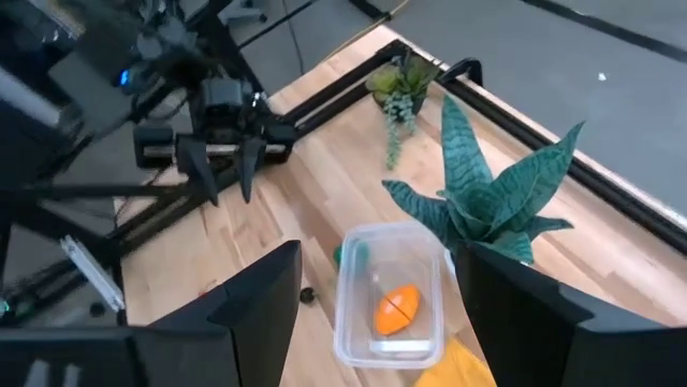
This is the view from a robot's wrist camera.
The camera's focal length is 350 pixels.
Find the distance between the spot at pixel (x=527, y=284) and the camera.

7.3 centimeters

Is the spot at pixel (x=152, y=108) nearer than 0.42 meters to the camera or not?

no

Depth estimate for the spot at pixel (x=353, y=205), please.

59.2 centimeters

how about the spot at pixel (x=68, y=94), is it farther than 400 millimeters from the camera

yes

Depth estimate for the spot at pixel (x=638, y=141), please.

139.9 centimeters

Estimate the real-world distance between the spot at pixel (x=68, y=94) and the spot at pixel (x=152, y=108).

34.5 centimeters

